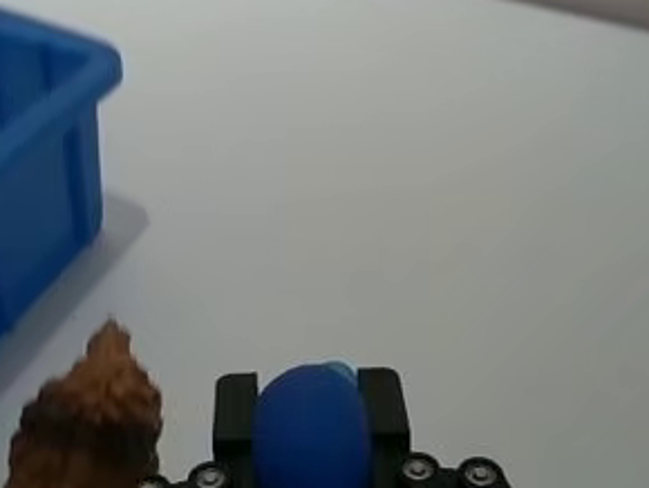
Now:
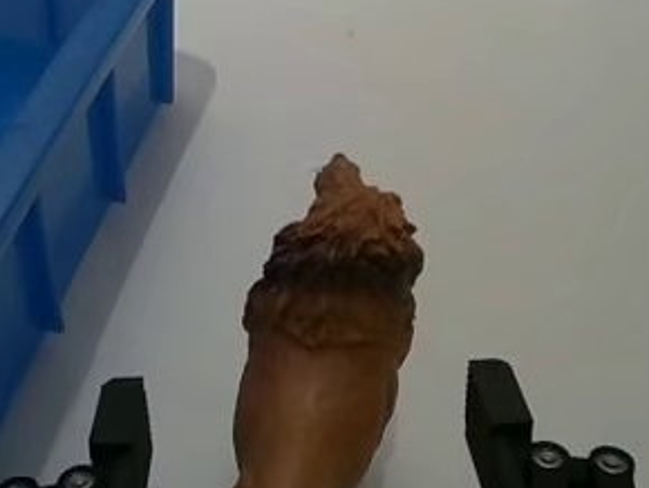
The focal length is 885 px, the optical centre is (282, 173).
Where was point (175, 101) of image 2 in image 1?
[101, 240]
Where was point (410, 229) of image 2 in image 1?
[156, 394]
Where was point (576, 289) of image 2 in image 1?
hidden
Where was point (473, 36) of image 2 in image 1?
[413, 203]
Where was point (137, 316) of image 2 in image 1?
out of view
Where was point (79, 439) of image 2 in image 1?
out of view
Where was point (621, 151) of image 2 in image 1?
[525, 332]
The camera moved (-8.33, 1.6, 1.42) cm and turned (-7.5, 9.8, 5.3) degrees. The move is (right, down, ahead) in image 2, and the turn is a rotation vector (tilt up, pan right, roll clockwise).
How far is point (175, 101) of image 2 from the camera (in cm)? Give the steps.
Match in image 1: (101, 240)
Lens distortion: small
With the camera's turn undone = (101, 240) rotated by (7.5, -9.8, -5.3) degrees = (-61, 149)
Parallax in x = -61 - 175 = -236 px
Pixels from centre = -61 - 282 = -343 px
Depth = (focal length * move right - pixels from centre * move ahead) / parallax = (885 * (-8.33) - (-343) * 1.42) / (-236) = (-7372.05 - (-487.06)) / (-236) = -6884.99 / (-236) = 29.2 cm
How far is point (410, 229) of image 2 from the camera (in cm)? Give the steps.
Match in image 1: (156, 394)
Lens distortion: small
With the camera's turn undone = (156, 394) rotated by (7.5, -9.8, -5.3) degrees = (18, 298)
Parallax in x = 18 - 410 = -392 px
Pixels from centre = 18 - 282 = -264 px
Depth = (focal length * move right - pixels from centre * move ahead) / parallax = (885 * (-8.33) - (-264) * 1.42) / (-392) = (-7372.05 - (-374.88)) / (-392) = -6997.17 / (-392) = 17.8 cm
